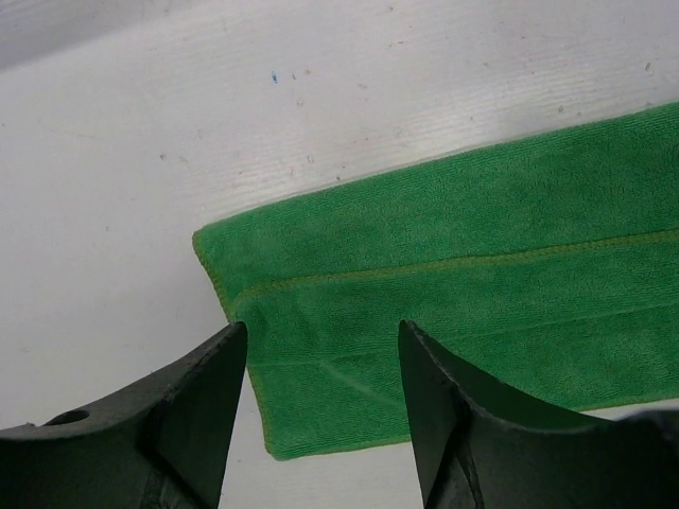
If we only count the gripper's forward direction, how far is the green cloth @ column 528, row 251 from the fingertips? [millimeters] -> Close to 63 millimeters.
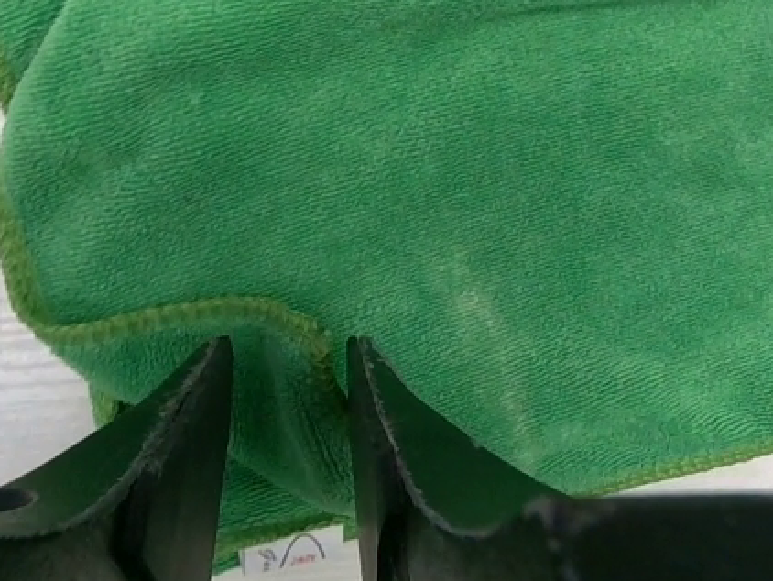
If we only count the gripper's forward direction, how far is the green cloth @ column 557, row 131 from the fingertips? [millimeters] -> Close to 52 millimeters.
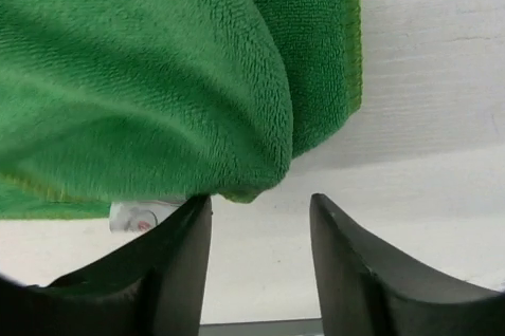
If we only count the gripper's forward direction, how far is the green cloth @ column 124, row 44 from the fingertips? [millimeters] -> Close to 19 millimeters.
